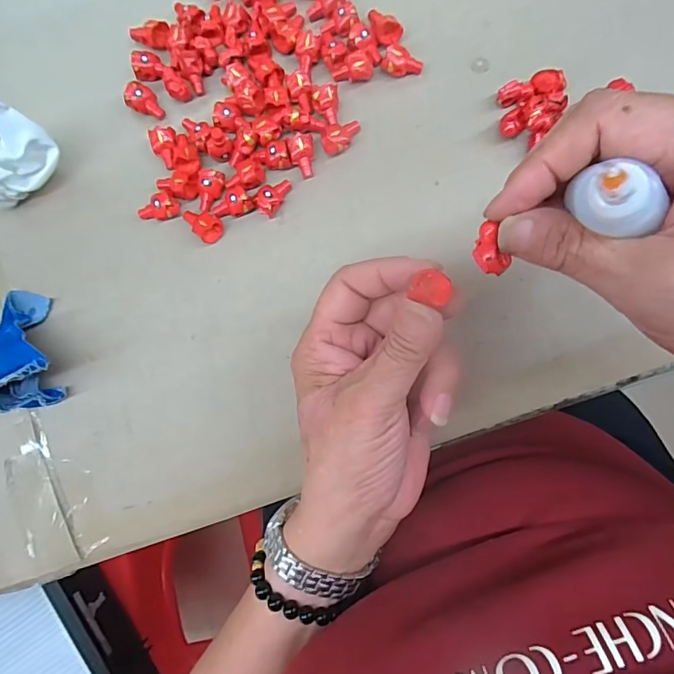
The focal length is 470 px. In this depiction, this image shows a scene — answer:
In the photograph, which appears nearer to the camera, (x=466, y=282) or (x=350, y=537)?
(x=350, y=537)

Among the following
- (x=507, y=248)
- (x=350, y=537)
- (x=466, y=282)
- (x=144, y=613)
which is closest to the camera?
(x=507, y=248)

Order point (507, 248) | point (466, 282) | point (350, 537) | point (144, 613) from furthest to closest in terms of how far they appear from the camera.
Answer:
point (144, 613) > point (466, 282) > point (350, 537) > point (507, 248)

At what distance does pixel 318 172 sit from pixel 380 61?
0.081 metres

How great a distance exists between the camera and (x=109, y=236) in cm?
30.0

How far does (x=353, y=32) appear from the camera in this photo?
0.292 metres

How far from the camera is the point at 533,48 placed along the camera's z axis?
0.961 ft

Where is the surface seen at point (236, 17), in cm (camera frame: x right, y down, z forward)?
(-6.4, -20.5, 29.9)

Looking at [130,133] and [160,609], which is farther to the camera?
[160,609]

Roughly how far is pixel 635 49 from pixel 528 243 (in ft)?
0.714

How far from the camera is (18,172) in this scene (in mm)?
293

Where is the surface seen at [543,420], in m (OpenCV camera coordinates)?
(0.161, 0.065, 0.363)

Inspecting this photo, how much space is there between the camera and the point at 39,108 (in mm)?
311

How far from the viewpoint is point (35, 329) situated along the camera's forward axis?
29.6 centimetres

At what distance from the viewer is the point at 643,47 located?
0.286 metres

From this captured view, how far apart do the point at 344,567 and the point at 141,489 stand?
0.483 ft

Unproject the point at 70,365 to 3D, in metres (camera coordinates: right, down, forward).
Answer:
(-0.171, 0.019, 0.298)

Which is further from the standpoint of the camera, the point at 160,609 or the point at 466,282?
the point at 160,609

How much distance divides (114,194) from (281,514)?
228mm

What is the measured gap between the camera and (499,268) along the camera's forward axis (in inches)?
6.97

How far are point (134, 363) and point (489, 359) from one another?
0.224 metres

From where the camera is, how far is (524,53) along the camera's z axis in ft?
0.958

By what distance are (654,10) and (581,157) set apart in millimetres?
232
